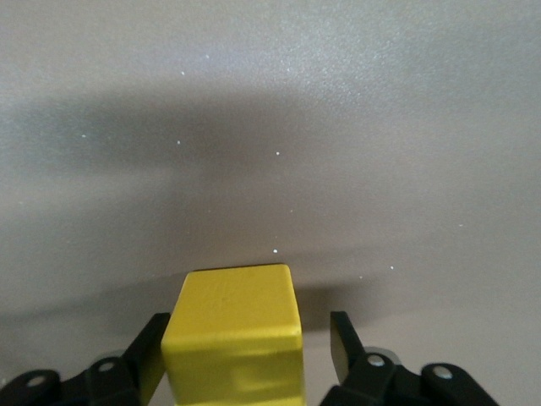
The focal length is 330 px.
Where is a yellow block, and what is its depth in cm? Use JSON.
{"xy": [232, 342], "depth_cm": 11.9}
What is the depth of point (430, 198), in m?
0.15
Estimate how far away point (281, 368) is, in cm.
12.2
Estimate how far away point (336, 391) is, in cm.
8.8
